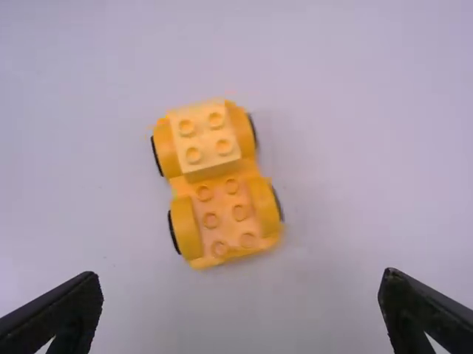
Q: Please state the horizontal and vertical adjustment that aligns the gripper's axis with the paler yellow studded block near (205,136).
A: Roughly 1.8 cm to the left and 2.7 cm up.
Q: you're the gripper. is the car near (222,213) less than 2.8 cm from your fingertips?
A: no
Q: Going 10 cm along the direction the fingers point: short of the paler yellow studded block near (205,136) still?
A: no
